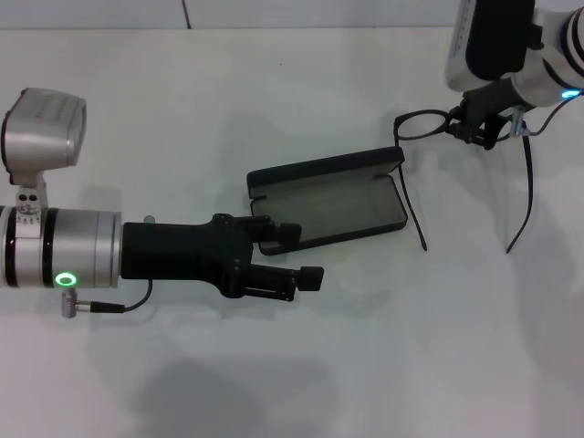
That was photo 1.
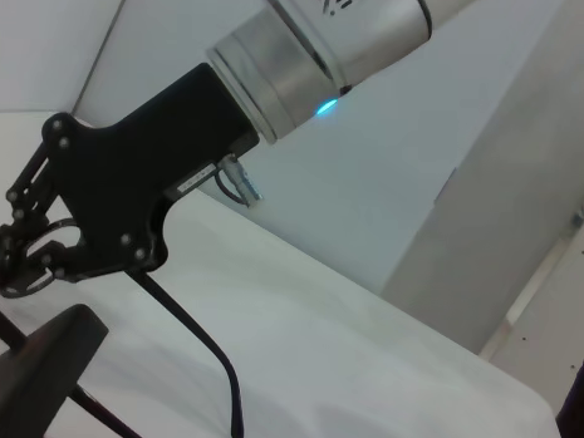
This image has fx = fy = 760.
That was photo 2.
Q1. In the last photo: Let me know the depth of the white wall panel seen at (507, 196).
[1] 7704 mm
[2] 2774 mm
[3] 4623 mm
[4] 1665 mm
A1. 4

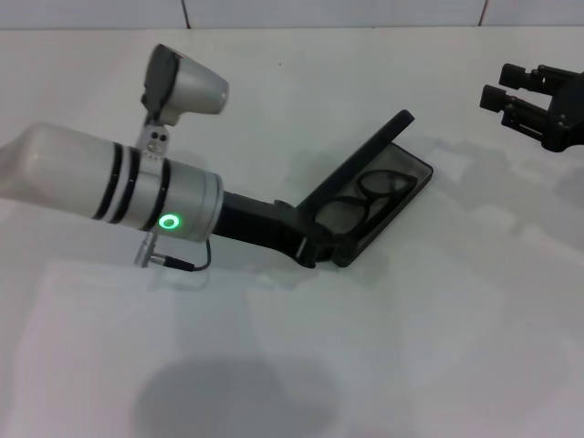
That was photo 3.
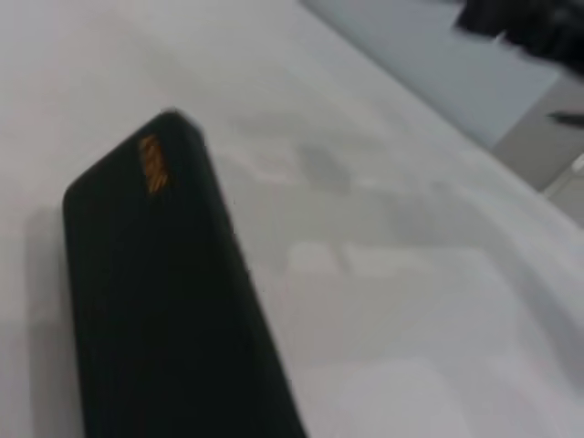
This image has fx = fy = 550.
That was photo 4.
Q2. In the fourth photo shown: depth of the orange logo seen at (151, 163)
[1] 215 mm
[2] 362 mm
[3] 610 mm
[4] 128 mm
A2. 1

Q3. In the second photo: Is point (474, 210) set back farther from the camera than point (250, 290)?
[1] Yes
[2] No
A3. 1

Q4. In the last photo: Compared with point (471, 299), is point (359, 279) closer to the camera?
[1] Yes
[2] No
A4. 1

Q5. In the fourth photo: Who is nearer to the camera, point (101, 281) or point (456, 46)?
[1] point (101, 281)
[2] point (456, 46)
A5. 1

